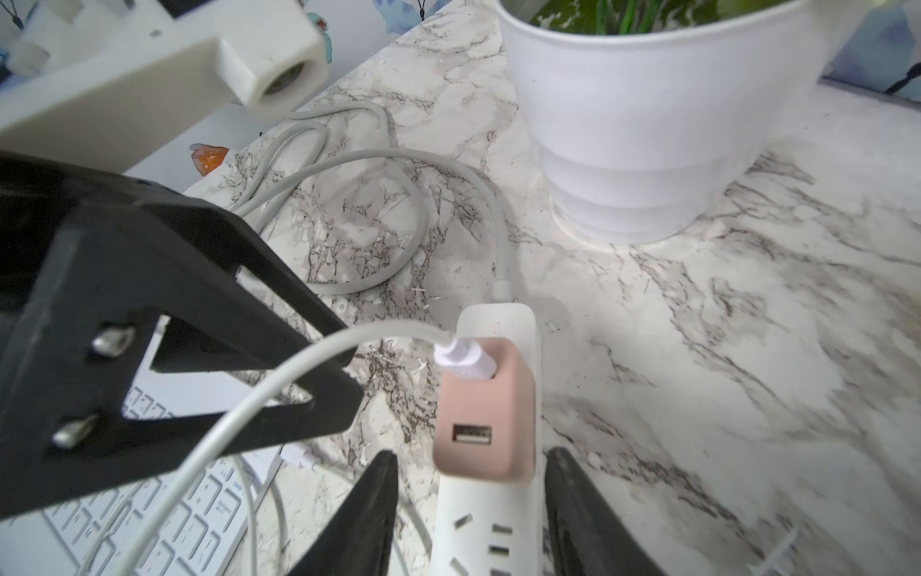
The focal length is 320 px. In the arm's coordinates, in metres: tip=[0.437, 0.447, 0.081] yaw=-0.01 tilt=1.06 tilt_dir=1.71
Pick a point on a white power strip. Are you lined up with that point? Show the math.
White power strip: pixel (493, 523)
Spot straight below the gripper: (464, 469)
Offset right in the picture ≈ 0.000 m
Offset up in the picture ≈ -0.013 m
Picture right, in the arm's axes = (cos(yaw), sin(yaw)) = (cos(-0.01), sin(-0.01)) = (1.000, -0.010)
Picture up, in the arm's axes = (-sin(yaw), cos(yaw)) = (0.010, 1.000)
Move = offset right × picture right + offset up × picture up = 0.000 × (1.000, -0.010) + (-0.013) × (0.010, 1.000) = (0.000, -0.013) m
New position = tip + move = (0.437, 0.447) + (0.000, -0.013) = (0.437, 0.434) m
Distance to move = √(0.000² + (-0.013)²) = 0.013 m
Lined up (within 0.02 m)? 0.013 < 0.02, so yes
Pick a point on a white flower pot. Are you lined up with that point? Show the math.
White flower pot: pixel (647, 125)
Spot straight below the gripper: (464, 469)
Offset right in the picture ≈ 0.071 m
Offset up in the picture ≈ 0.094 m
Picture right, in the arm's axes = (cos(yaw), sin(yaw)) = (cos(-0.01), sin(-0.01)) = (1.000, -0.010)
Picture up, in the arm's axes = (-sin(yaw), cos(yaw)) = (0.010, 1.000)
Move = offset right × picture right + offset up × picture up = 0.071 × (1.000, -0.010) + 0.094 × (0.010, 1.000) = (0.072, 0.093) m
New position = tip + move = (0.437, 0.447) + (0.072, 0.093) = (0.509, 0.540) m
Distance to move = √(0.072² + 0.093²) = 0.118 m
Lined up (within 0.02 m)? 0.118 ≥ 0.02, so no
